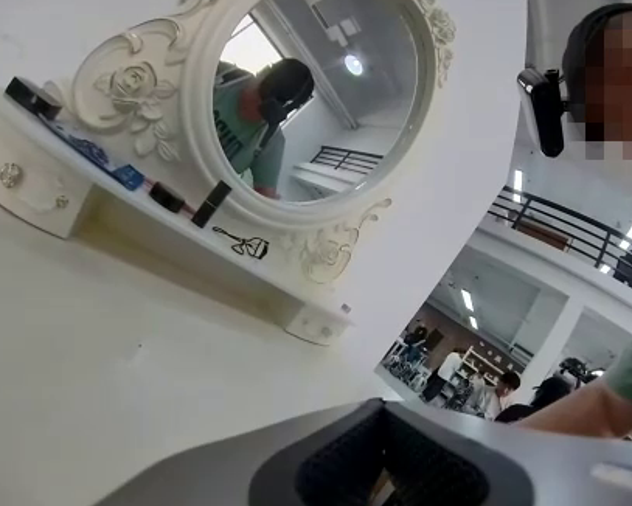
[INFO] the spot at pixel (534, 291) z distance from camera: 263 centimeters
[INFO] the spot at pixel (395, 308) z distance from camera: 95 centimeters
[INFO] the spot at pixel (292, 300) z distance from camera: 50 centimeters
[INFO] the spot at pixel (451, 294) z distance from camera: 470 centimeters
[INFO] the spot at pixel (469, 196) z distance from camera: 94 centimeters
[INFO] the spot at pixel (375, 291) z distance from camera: 79 centimeters
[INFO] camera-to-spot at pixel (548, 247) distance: 209 centimeters
